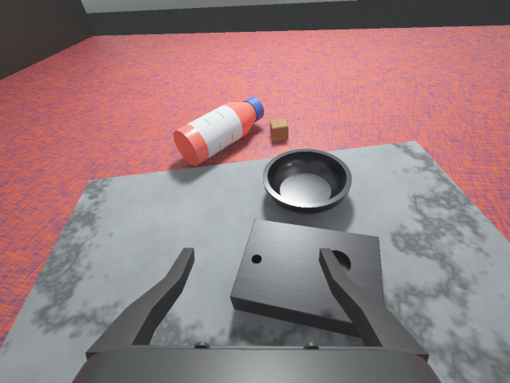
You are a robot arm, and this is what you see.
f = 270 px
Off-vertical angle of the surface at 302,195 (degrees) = 90
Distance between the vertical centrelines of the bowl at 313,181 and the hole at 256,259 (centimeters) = 9.6
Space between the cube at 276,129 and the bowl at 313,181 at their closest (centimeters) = 5.4
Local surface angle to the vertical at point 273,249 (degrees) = 90
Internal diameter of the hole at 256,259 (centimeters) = 0.8
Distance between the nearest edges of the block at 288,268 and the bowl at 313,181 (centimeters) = 1.6
